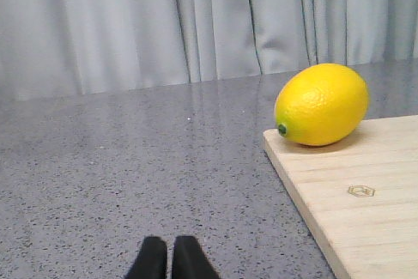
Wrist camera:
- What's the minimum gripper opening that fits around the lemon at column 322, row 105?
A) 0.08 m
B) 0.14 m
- A
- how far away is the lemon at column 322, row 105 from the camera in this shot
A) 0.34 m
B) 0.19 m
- A
